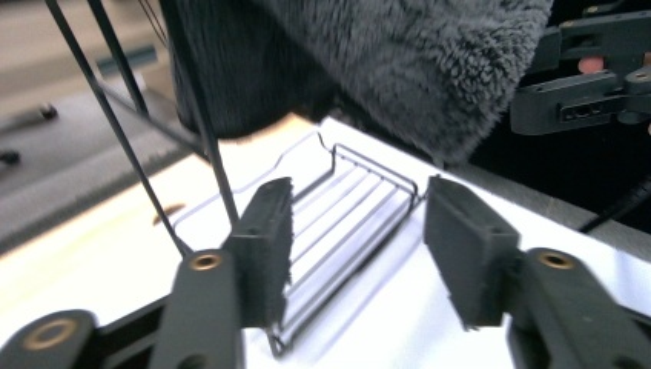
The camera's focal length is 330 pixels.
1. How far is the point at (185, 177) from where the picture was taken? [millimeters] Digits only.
422
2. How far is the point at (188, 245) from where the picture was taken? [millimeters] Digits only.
329
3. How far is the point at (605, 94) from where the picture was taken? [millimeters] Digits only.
169
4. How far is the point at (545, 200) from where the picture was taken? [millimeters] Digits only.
1116
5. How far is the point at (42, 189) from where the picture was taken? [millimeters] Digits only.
1240
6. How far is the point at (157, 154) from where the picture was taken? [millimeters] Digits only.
1415
